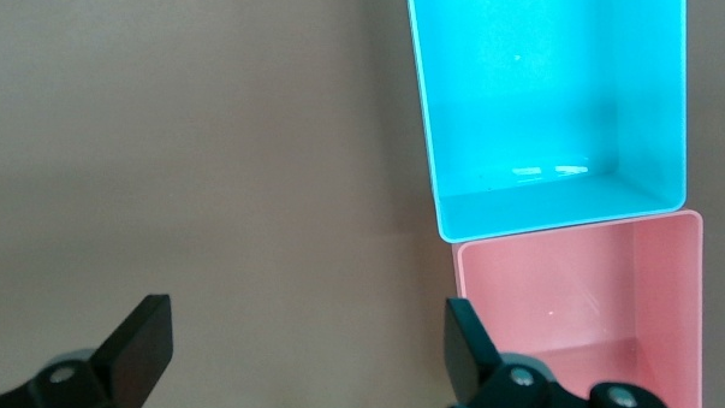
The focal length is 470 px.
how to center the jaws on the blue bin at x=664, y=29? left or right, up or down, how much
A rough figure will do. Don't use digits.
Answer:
Right by thirty-two centimetres, then up by thirteen centimetres
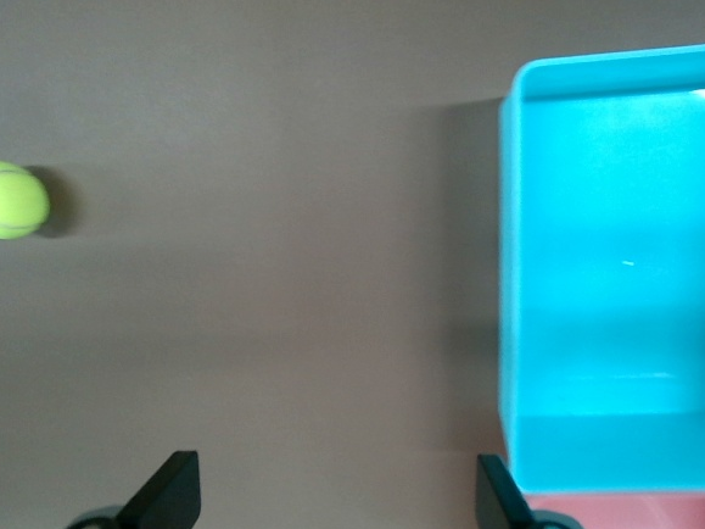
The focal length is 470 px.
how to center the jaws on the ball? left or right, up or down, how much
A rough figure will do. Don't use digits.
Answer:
Left by twenty-eight centimetres, then up by eleven centimetres
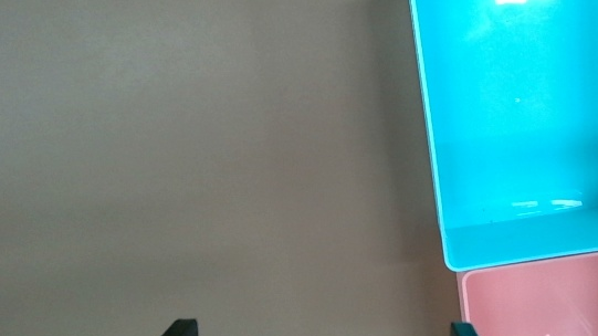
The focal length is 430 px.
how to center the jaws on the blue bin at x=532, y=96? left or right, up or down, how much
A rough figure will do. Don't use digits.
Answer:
Right by twenty-three centimetres, then up by eleven centimetres
